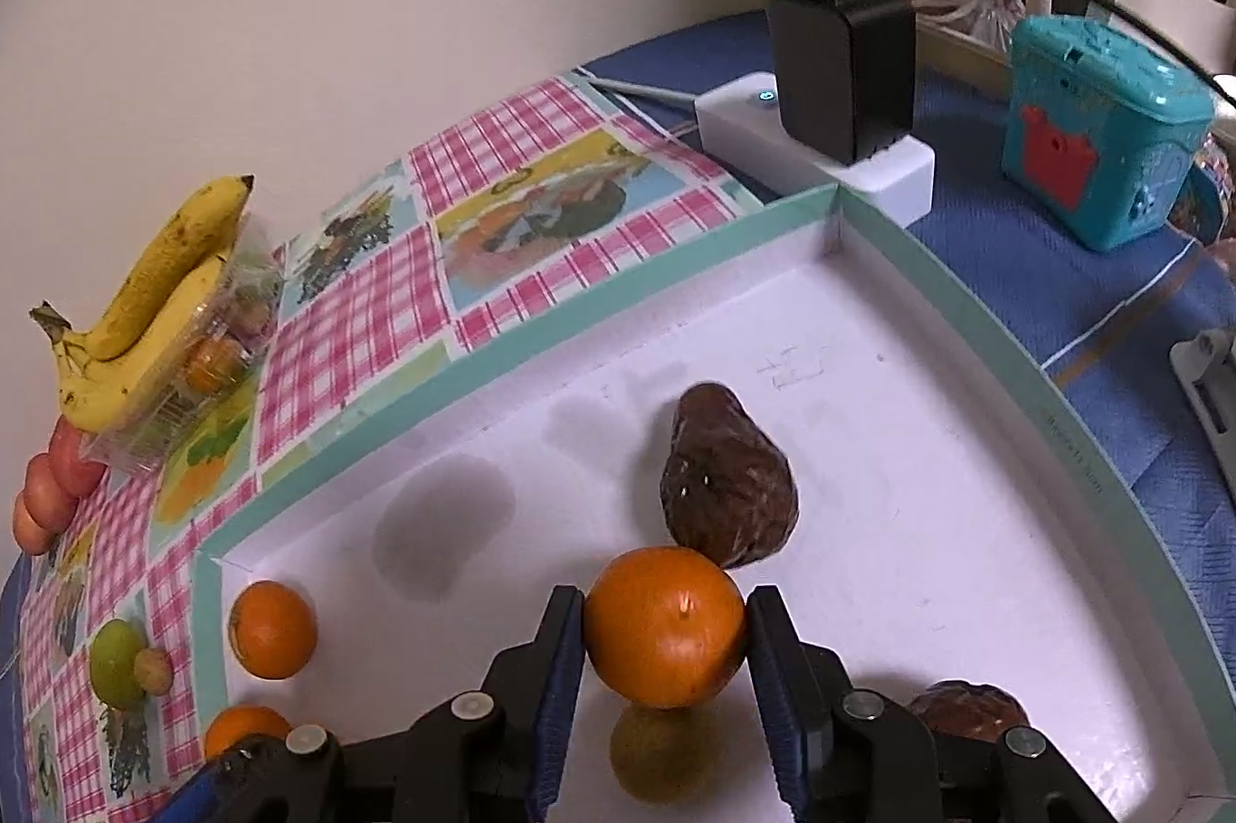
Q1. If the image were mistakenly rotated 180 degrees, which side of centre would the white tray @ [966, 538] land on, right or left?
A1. left

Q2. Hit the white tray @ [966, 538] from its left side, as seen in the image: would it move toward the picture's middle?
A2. no

